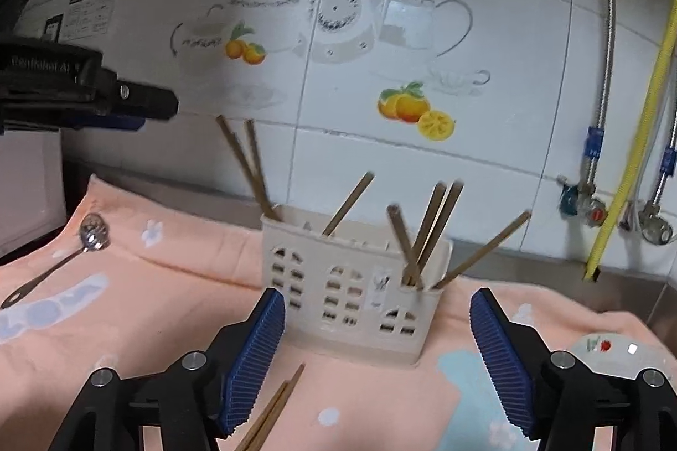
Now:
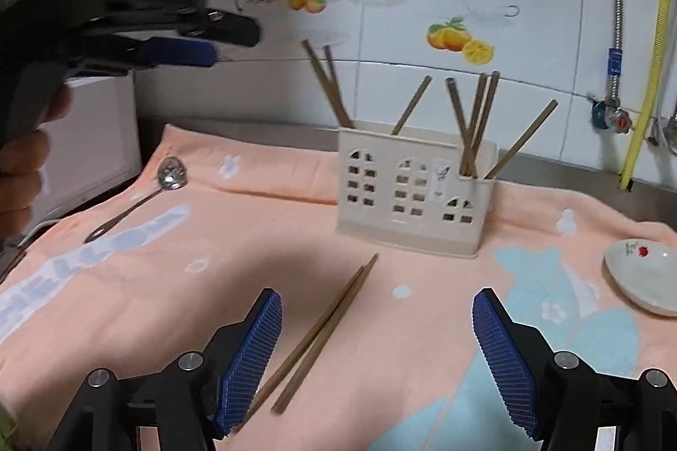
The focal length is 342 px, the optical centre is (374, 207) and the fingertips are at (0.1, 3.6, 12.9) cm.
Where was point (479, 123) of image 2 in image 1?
[428, 238]
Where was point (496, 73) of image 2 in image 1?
[458, 185]
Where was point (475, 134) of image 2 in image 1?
[422, 249]
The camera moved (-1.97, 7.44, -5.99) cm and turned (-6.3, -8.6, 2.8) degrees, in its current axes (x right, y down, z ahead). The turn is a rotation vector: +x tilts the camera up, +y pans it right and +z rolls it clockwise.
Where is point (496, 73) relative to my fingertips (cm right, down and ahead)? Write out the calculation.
Match in image 1: (458, 185)
Lens distortion: too large to triangulate
Depth by eye ≈ 27.6 cm
Right of the camera ≈ 11.0 cm
Down from the camera ≈ -12.1 cm
From the fingertips = (right, down, depth) − fingertips = (11.0, -12.1, 27.6) − (0.1, 3.6, 12.9) = (10.9, -15.7, 14.7) cm
Between the fingers? no
